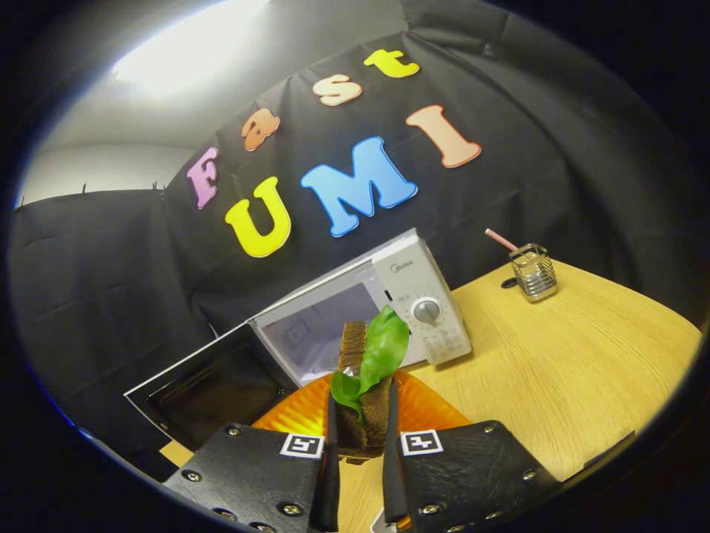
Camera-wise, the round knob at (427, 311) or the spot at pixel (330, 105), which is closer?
That would be the round knob at (427, 311).
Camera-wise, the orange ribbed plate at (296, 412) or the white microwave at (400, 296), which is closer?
That would be the orange ribbed plate.
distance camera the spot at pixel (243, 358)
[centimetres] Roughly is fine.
Roughly 41 centimetres.
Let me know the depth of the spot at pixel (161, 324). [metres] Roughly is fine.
Around 0.83 metres.
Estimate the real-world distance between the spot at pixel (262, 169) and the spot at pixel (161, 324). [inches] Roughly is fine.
They're about 37 inches apart.
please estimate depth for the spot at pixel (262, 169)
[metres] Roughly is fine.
The spot at pixel (262, 169) sits about 0.90 metres away.
